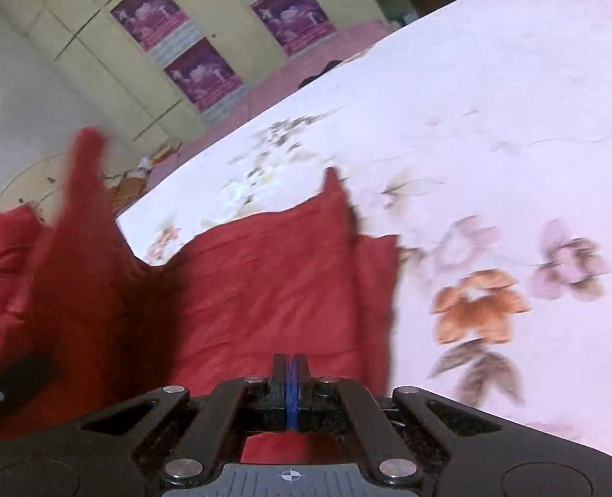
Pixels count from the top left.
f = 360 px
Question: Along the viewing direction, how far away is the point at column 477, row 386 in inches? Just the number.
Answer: 6.6

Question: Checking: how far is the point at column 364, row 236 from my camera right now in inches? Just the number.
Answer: 10.5

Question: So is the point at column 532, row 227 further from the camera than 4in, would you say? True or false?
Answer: true

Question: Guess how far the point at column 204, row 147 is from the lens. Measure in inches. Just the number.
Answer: 74.3

